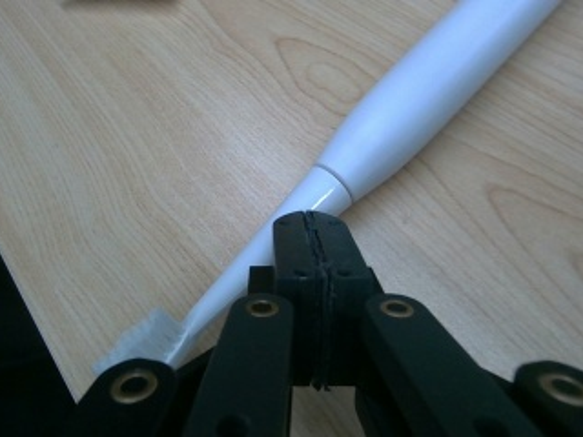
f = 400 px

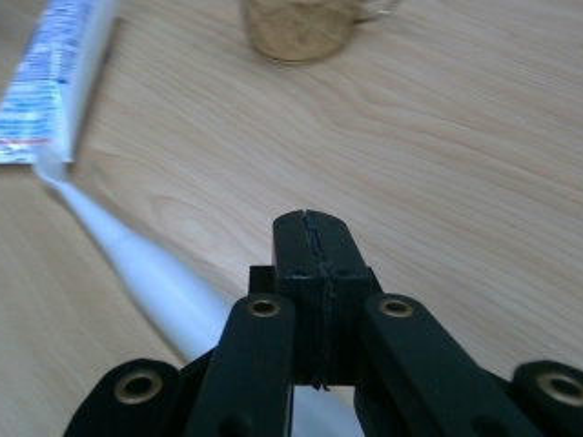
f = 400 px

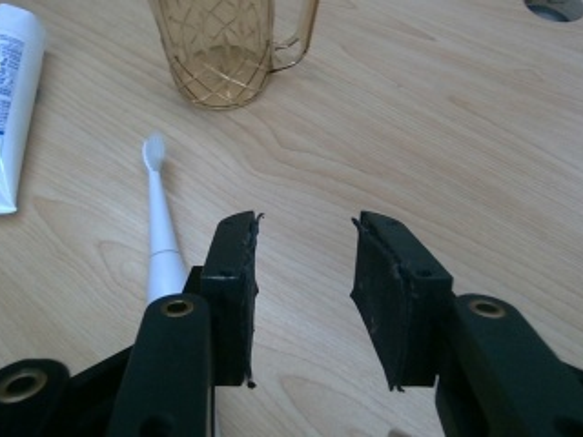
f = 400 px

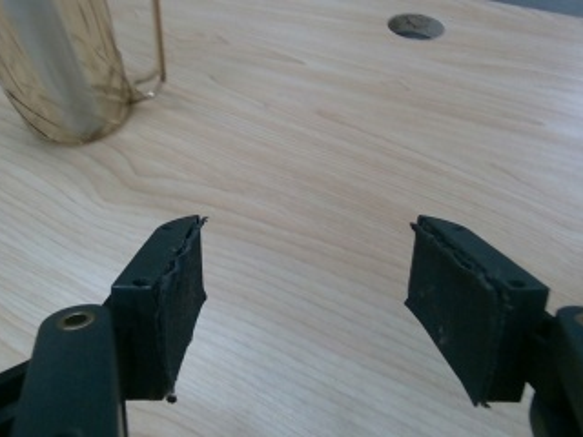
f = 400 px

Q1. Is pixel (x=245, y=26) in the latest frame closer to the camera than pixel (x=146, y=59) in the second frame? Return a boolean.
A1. false

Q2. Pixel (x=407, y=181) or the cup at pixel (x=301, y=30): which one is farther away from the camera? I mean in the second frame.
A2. cup at pixel (x=301, y=30)

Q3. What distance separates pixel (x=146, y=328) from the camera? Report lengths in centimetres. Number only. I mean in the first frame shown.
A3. 9.3

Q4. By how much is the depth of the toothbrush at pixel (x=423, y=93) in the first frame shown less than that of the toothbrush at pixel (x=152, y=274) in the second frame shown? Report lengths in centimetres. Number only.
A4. 4.9

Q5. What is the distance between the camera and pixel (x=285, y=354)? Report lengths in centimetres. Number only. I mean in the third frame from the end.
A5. 5.9

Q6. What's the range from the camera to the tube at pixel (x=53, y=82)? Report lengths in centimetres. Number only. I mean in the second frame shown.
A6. 21.6

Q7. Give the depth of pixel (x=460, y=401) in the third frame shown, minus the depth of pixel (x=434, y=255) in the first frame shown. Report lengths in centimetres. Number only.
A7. -4.9

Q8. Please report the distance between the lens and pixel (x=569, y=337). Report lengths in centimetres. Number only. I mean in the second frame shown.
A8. 14.7

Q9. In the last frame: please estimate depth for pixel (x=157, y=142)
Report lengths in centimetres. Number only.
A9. 25.3

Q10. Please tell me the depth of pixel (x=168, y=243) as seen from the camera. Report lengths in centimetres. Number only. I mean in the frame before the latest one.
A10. 21.7

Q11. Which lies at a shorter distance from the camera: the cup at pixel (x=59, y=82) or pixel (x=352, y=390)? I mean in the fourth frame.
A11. pixel (x=352, y=390)

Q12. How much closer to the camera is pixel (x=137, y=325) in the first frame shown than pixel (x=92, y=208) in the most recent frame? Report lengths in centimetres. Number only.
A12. 10.1

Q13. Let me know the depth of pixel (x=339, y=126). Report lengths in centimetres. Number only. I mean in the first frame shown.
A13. 13.0

